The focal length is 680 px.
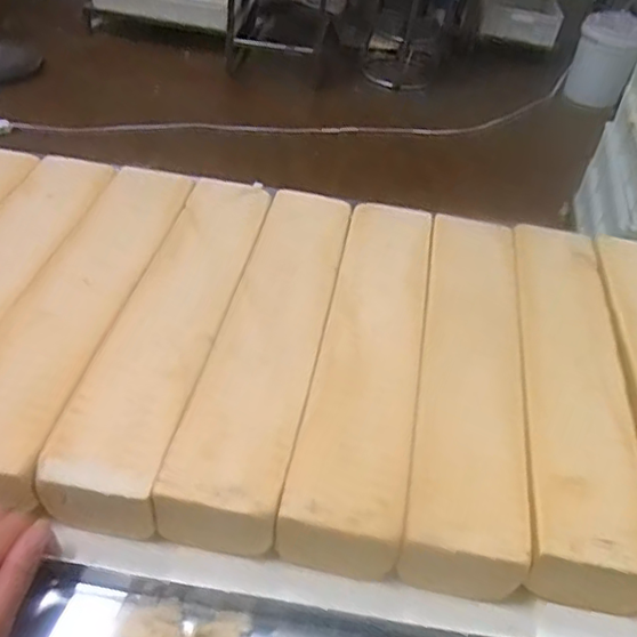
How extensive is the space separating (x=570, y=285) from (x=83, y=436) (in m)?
0.42

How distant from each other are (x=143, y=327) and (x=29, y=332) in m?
0.08

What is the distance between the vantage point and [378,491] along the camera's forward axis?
422 mm

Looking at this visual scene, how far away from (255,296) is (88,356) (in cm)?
14.0

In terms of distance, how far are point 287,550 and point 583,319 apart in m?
0.31

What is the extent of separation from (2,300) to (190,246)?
0.16 metres

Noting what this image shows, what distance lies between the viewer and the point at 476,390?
0.49m

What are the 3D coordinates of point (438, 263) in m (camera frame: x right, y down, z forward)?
(0.109, -0.050, 0.610)

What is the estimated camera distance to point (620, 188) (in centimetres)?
188.0

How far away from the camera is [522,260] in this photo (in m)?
0.62

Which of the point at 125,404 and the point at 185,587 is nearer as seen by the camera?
the point at 185,587

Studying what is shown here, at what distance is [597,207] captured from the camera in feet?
6.57

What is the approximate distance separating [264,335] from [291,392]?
0.06m

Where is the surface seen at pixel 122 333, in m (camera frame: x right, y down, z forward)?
(-0.144, 0.011, 0.498)

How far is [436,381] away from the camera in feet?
1.63

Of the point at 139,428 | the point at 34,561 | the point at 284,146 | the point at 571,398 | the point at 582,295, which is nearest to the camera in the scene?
the point at 34,561

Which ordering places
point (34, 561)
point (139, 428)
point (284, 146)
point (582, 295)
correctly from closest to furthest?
point (34, 561)
point (139, 428)
point (582, 295)
point (284, 146)

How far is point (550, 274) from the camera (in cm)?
60.8

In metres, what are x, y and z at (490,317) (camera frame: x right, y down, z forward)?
(0.142, 0.000, 0.559)

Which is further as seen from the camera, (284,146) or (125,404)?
(284,146)

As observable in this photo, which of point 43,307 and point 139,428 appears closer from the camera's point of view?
point 139,428

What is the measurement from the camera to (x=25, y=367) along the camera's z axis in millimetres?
455

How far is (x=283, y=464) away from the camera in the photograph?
1.399 feet
